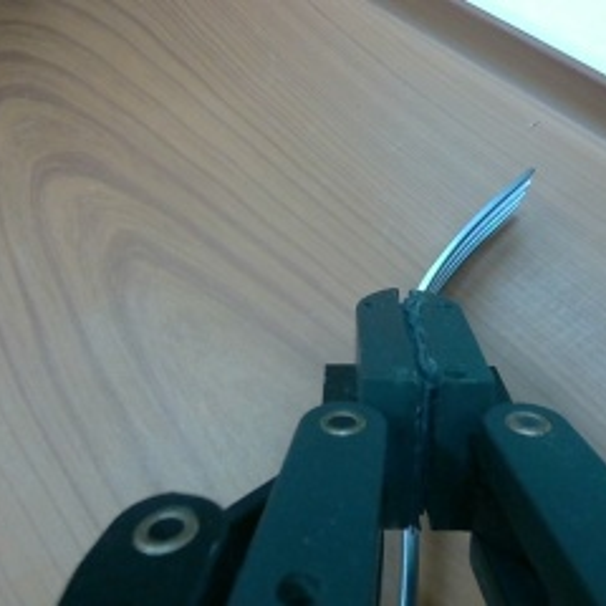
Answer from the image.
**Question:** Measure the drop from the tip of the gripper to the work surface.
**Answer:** about 2.1 cm

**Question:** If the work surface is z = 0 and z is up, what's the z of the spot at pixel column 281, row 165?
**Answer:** about 0.0 cm

